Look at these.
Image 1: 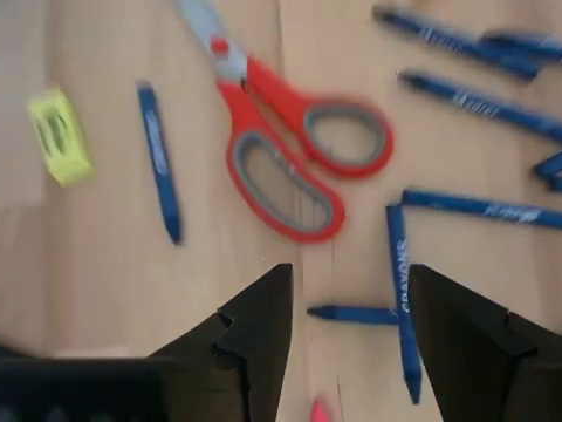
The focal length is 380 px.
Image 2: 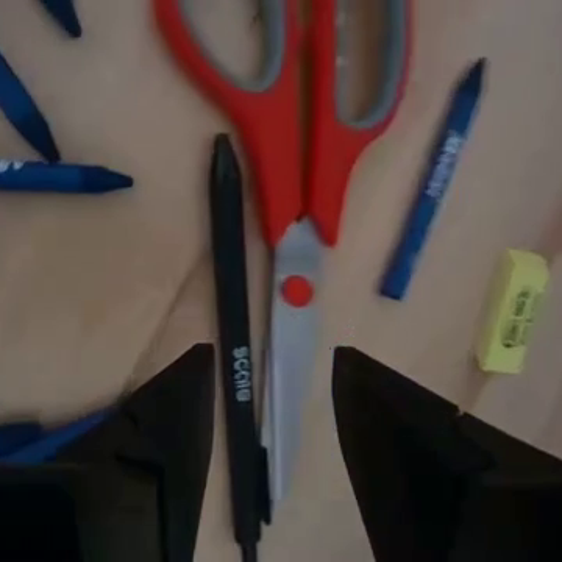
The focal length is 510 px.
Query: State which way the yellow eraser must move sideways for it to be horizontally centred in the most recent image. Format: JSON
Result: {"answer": "left"}
